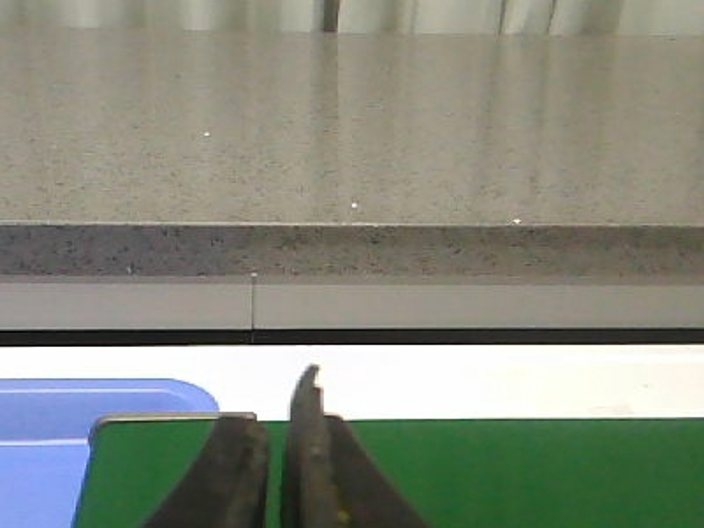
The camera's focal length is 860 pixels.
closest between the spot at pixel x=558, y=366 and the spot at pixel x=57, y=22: spot at pixel x=558, y=366
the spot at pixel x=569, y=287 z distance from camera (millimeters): 614
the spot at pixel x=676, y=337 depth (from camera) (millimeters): 646
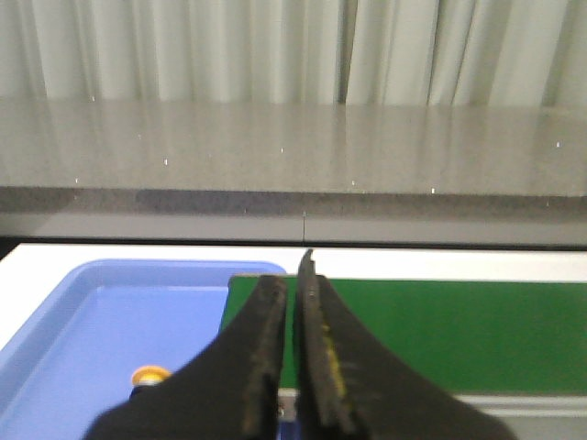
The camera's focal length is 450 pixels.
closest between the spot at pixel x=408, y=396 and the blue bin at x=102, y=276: spot at pixel x=408, y=396
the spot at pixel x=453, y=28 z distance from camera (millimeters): 1082
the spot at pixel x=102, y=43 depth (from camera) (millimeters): 1111
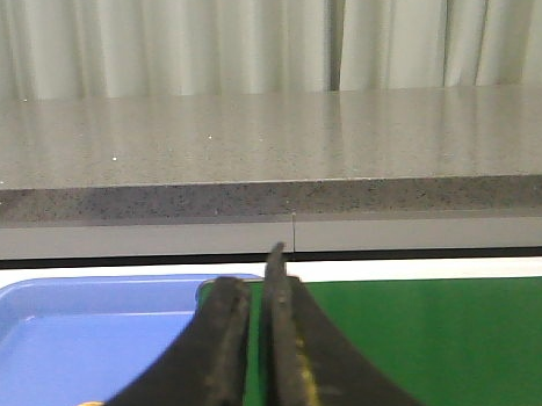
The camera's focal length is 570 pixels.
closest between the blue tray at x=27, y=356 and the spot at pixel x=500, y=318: spot at pixel x=500, y=318
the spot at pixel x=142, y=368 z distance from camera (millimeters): 460
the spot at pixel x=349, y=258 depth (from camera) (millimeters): 641
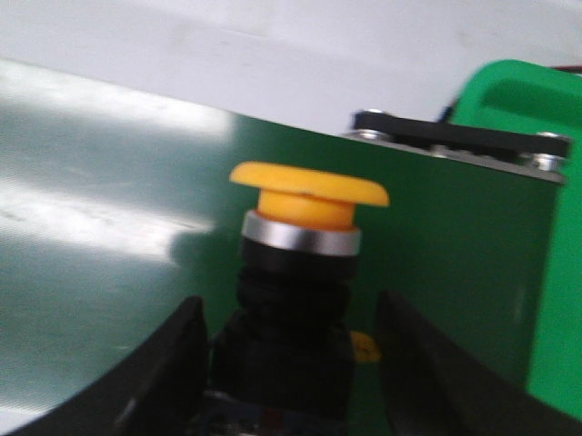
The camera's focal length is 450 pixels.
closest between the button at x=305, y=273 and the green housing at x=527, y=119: button
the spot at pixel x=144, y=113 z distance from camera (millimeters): 215
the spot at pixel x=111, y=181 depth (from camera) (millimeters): 210
